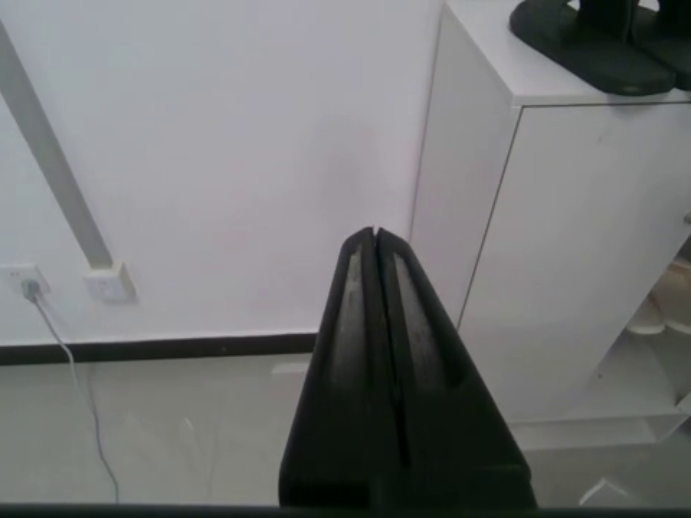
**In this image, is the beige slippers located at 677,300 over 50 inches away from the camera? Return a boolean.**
False

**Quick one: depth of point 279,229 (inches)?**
Roughly 29.4 inches from the viewpoint.

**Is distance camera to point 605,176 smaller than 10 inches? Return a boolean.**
False

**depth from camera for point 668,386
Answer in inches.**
Estimated at 32.1 inches.

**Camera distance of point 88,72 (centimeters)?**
It's roughly 55.7 centimeters from the lens.

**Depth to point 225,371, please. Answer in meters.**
Point 225,371 sits about 0.929 meters away.

